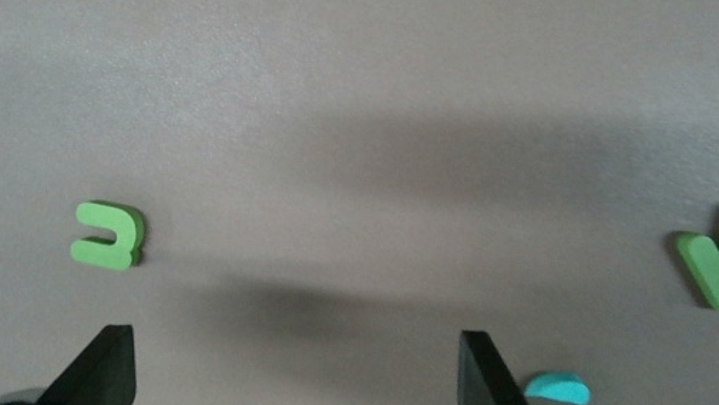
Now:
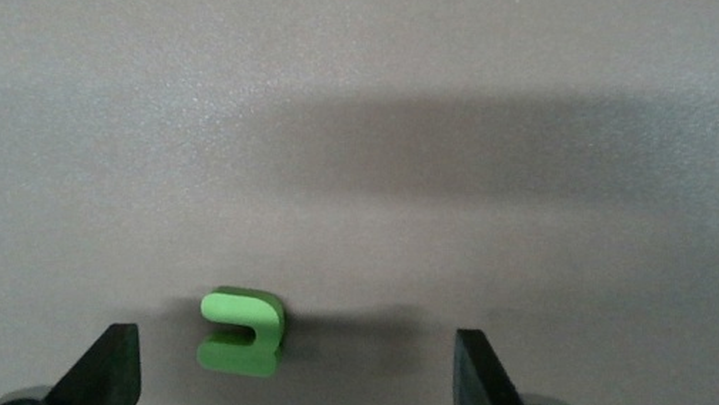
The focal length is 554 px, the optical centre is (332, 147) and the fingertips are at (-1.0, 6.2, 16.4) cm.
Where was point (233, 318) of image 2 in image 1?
[101, 222]
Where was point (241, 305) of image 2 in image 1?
[107, 213]
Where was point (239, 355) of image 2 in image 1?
[102, 251]
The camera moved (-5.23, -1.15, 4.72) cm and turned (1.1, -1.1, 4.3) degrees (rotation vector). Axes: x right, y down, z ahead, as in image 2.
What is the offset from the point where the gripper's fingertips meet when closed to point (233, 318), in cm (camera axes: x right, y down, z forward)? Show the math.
Same point in image 1: (101, 222)
Lens distortion: small
Without the rotation = (101, 222) rotated by (-1.1, 1.1, -4.3) degrees = (119, 249)
Shift in x = 119 − 233 = -114 px
Pixels from centre = 119 − 332 = -213 px
Depth = (focal length × move right − pixels from centre × move ahead) / shift = (554 × (-5.23) − (-213) × 4.72) / (-114) = (-2897.42 − (-1005.36)) / (-114) = -1892.06 / (-114) = 16.6 cm
Right of the camera = (x − centre x) × depth / focal length = (233 − 332) × 16.6 / 554 = -3.0 cm
Down from the camera = (y − centre y) × depth / focal length = (318 − 147) × 16.6 / 554 = 5.1 cm
Offset = (right, down, depth) − fingertips = (-3.0, 5.1, 16.6) − (-1.0, 6.2, 16.4) = (-2.0, -1.1, 0.2) cm
Between the fingers? maybe
